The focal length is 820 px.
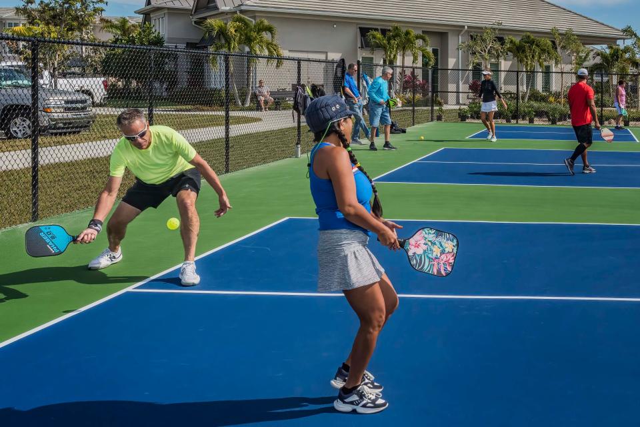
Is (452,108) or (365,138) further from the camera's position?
(452,108)

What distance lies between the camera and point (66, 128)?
19.2 meters

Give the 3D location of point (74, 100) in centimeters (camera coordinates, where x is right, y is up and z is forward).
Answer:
(-588, 270, 1964)

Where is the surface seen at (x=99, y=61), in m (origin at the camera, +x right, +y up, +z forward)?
(-9.93, 6.83, 37.00)

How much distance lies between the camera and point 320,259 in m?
4.55

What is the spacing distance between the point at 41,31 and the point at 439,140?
2165 cm

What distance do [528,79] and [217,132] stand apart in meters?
31.7

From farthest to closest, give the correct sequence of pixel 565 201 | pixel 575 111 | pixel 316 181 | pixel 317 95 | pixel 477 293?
pixel 317 95 → pixel 575 111 → pixel 565 201 → pixel 477 293 → pixel 316 181

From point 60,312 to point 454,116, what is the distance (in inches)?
1318

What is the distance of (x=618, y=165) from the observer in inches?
704

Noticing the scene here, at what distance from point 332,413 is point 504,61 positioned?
49.6m

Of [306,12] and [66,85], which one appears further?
[306,12]

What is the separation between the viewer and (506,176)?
15.8m

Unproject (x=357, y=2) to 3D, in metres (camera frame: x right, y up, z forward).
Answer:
(2.11, 12.04, 46.88)

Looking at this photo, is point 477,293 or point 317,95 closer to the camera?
point 477,293

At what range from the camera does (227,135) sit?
15.7 metres

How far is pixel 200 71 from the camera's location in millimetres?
45094

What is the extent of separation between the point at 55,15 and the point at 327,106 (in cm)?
3849

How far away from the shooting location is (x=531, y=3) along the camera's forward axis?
5456 cm

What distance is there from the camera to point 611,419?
451cm

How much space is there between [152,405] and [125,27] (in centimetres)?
5481

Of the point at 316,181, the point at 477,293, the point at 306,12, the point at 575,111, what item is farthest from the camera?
the point at 306,12

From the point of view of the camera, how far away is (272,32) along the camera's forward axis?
41125mm
